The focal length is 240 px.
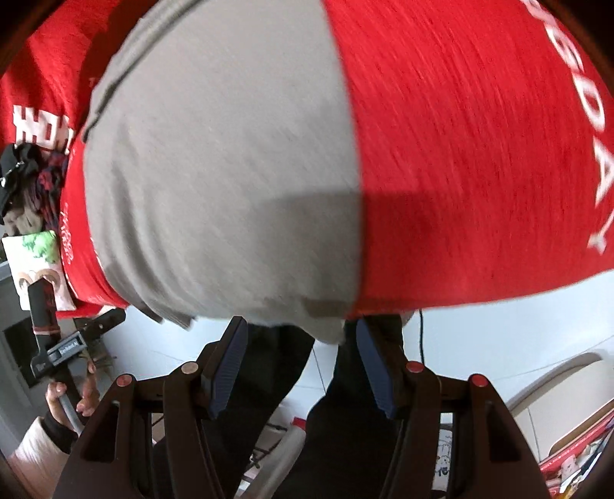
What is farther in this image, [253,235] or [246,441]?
[246,441]

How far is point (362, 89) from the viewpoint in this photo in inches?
3.22

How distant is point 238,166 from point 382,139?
0.240 ft

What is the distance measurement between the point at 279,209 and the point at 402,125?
7.1 cm

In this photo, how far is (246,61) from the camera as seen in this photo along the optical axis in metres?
0.094

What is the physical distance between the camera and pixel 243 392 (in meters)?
0.341

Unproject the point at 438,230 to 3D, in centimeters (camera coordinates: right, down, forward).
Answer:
(5.9, -1.3, 9.4)

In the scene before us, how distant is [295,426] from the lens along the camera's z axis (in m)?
0.861

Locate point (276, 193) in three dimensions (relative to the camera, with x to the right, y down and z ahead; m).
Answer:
(-0.014, -0.032, 0.114)

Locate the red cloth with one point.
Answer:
(480, 154)

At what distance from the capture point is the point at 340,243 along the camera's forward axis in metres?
0.113

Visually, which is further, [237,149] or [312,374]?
[312,374]

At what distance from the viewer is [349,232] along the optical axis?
110 mm

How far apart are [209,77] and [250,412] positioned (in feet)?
1.414

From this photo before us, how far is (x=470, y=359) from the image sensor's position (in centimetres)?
53.7

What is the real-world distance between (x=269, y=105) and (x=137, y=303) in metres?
0.248

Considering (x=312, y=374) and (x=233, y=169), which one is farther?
(x=312, y=374)

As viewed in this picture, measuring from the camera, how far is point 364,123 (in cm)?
8.8
